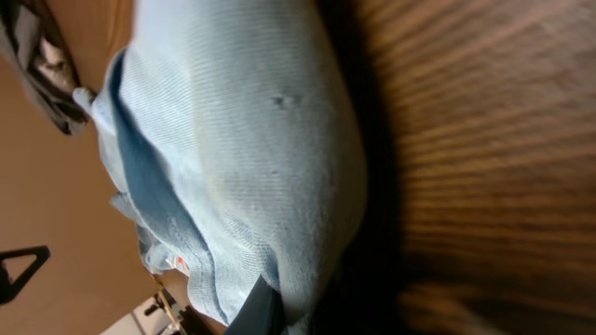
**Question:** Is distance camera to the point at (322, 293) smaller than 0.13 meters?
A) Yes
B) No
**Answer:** A

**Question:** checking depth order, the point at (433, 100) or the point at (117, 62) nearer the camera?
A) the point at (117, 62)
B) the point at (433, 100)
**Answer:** B

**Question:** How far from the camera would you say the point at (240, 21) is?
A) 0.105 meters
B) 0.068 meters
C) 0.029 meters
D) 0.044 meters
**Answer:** B

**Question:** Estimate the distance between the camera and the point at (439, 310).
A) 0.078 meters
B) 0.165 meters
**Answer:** A

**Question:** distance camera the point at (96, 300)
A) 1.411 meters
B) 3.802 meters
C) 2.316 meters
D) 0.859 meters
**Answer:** D

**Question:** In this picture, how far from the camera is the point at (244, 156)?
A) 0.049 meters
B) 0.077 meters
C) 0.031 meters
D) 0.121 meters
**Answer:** B

